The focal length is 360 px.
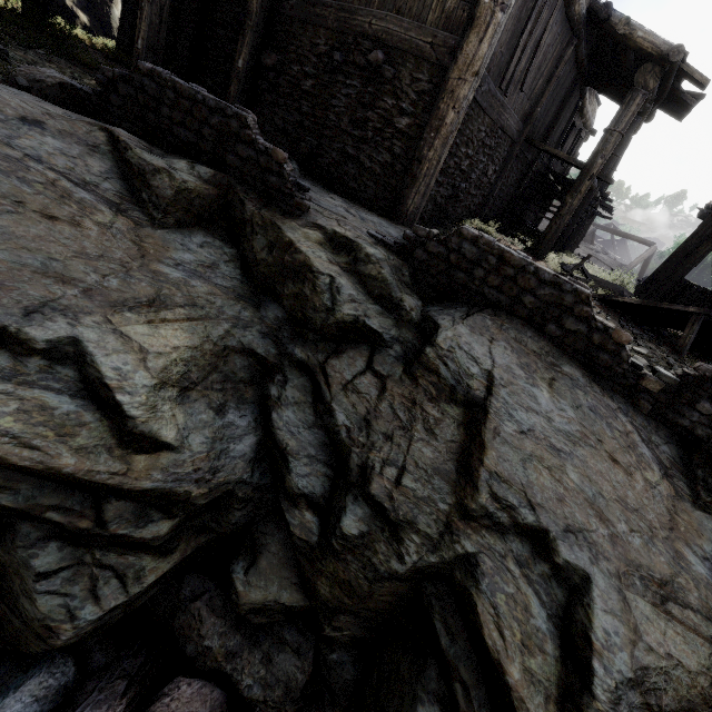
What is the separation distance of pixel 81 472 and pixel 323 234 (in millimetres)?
3686

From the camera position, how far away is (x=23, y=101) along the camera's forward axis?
3832 mm

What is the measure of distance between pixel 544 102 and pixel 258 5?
7695mm

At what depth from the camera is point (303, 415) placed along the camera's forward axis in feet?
14.5

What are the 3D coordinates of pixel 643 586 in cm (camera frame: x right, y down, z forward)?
(261, 210, 323)

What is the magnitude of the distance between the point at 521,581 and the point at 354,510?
5.50 ft

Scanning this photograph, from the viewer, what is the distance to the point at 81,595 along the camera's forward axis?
11.1ft

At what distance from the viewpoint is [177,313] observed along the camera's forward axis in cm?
384

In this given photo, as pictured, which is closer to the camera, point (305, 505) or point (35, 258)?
point (35, 258)

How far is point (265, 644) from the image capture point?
4.29 metres

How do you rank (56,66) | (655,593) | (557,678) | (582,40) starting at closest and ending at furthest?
1. (557,678)
2. (655,593)
3. (56,66)
4. (582,40)

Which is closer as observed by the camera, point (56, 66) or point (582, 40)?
point (56, 66)

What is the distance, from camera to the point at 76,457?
301cm

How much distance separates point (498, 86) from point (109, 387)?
337 inches

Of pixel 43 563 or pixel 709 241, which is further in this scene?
pixel 709 241

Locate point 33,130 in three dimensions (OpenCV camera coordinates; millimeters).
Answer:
(-3297, -2306, 3645)

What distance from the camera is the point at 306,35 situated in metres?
7.15

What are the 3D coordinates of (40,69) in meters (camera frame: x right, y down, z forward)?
(-4.50, -4.08, 5.07)

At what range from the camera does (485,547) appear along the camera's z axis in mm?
3395

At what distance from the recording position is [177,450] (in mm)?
3480

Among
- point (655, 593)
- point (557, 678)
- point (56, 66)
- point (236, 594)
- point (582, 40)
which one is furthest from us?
point (582, 40)

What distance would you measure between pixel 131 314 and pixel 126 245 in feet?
2.92

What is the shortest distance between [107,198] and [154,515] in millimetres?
3443
